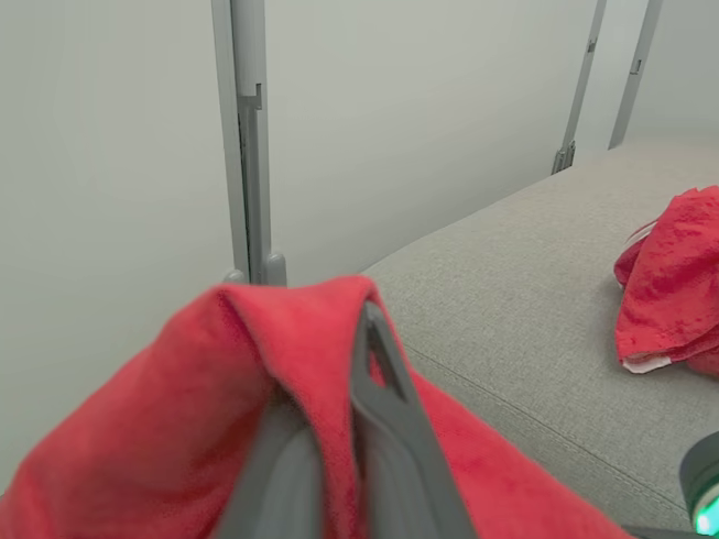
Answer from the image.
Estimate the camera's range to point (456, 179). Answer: Roughly 118.0 centimeters from the viewpoint.
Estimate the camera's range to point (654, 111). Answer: It's roughly 136.6 centimeters from the lens.
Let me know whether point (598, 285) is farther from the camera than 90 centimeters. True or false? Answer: false
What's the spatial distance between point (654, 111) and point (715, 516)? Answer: Looks like 145.2 centimeters.
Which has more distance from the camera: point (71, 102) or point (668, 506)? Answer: Point (71, 102) is more distant.
